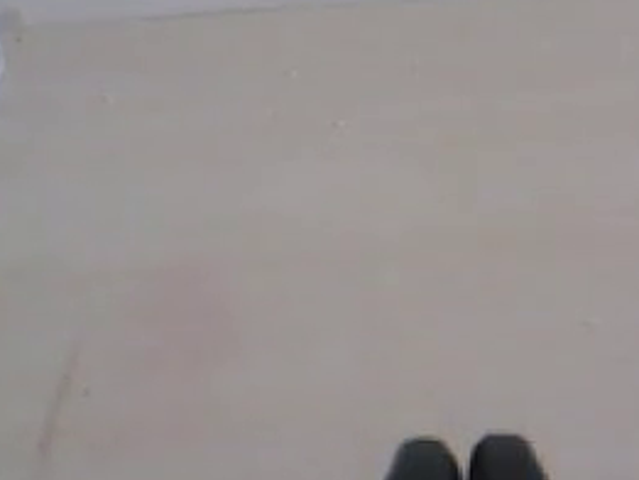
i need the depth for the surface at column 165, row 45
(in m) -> Roughly 0.674 m
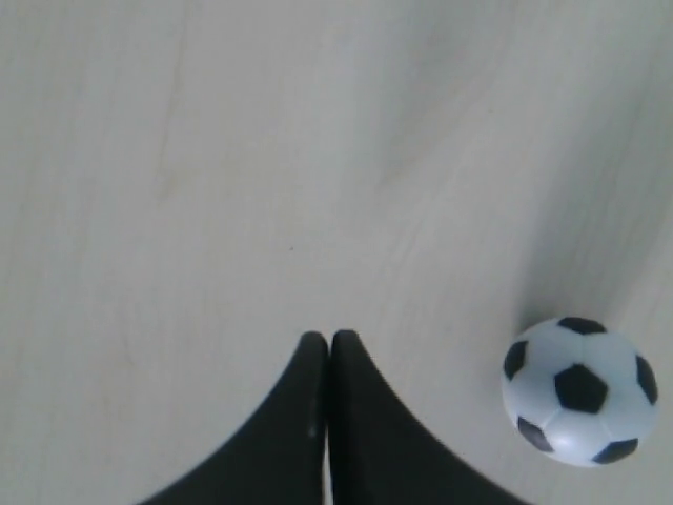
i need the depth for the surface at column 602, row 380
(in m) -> Roughly 0.119 m
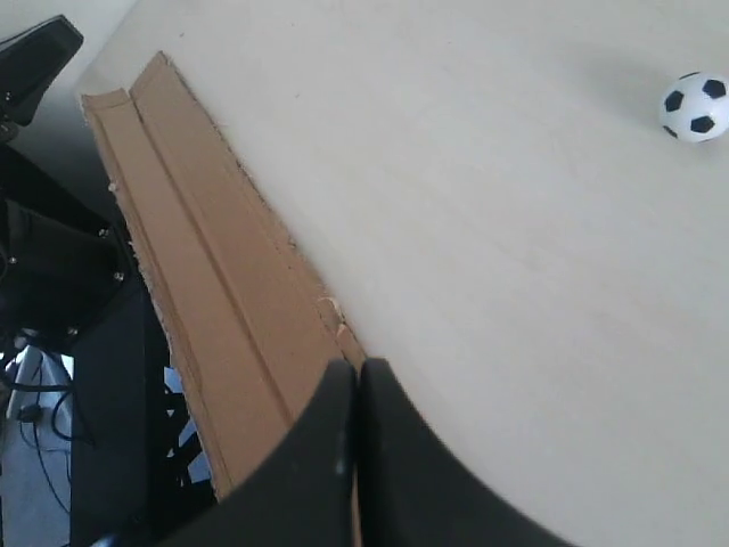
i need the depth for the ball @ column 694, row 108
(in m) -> Roughly 0.283 m
